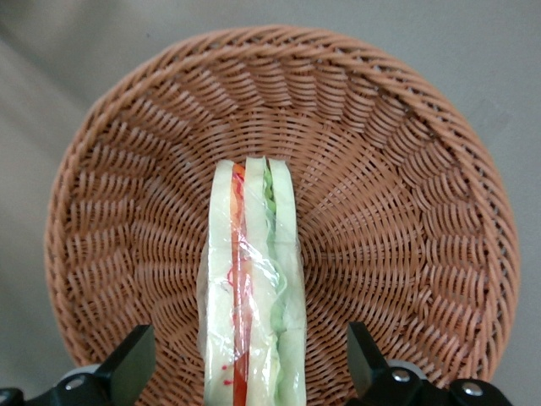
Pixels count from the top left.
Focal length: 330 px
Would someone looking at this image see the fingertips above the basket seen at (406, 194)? No.
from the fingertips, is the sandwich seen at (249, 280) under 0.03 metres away Yes
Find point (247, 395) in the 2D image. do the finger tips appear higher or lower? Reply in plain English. The finger tips are higher in the 2D image.
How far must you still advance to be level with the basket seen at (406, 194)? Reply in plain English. About 0.07 metres.
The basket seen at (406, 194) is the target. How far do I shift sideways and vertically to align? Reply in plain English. Slide 0.10 metres right and 0.05 metres up.
